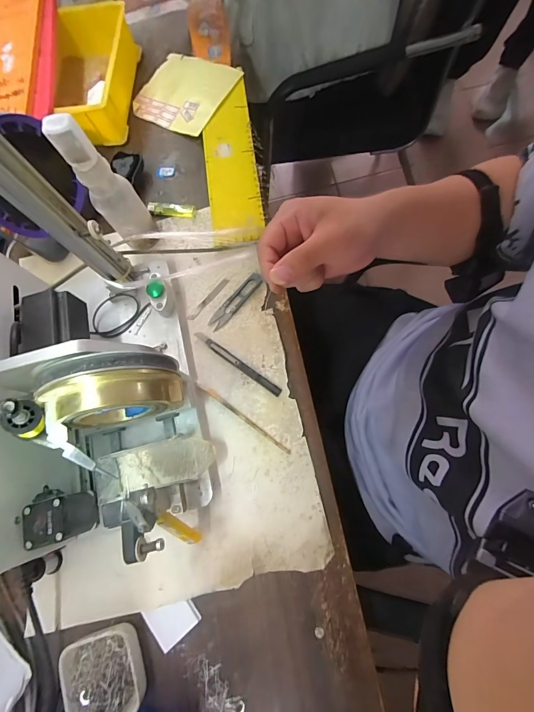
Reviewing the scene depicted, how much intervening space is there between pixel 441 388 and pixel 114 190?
46.8cm

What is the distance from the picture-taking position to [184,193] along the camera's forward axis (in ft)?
1.763

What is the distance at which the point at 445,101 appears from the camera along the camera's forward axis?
124.8cm

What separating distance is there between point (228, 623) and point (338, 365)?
36.5cm

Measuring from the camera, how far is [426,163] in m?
1.258

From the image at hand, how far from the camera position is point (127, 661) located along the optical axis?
36.4cm

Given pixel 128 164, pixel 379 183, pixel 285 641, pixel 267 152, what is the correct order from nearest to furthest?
1. pixel 285 641
2. pixel 128 164
3. pixel 267 152
4. pixel 379 183

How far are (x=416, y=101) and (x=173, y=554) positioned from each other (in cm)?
107.8

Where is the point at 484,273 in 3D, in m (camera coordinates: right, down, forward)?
(0.251, -0.095, 0.380)

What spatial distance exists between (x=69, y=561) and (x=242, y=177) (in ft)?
1.910

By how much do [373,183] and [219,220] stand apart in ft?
3.537

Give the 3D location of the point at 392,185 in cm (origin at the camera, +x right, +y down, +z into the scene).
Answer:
(49.4, -67.0, 129.9)

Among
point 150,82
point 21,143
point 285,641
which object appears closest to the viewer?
point 285,641

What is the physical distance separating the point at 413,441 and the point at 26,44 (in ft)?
2.654

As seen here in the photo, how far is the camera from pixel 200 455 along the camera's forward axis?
40.5 cm

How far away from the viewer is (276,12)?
0.582 m

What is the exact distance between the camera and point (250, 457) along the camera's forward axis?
0.422 meters

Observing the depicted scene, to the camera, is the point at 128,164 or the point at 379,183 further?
the point at 379,183

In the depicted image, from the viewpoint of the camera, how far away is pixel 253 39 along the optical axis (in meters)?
0.682

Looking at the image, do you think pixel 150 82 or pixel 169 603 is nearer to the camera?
pixel 169 603

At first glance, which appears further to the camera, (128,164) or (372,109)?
(372,109)

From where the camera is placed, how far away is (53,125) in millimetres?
339

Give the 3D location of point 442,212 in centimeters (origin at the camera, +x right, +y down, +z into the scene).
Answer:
(17.9, -14.6, 33.6)
